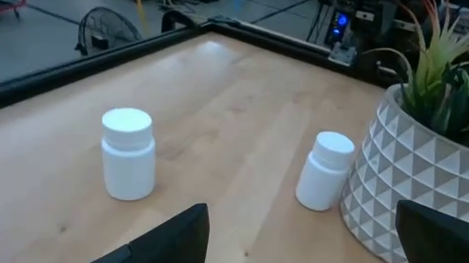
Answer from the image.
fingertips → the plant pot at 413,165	0.150 m
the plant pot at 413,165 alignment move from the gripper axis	0.093 m to the right, 0.027 m down
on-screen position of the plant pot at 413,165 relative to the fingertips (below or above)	above
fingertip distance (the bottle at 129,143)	0.172 m
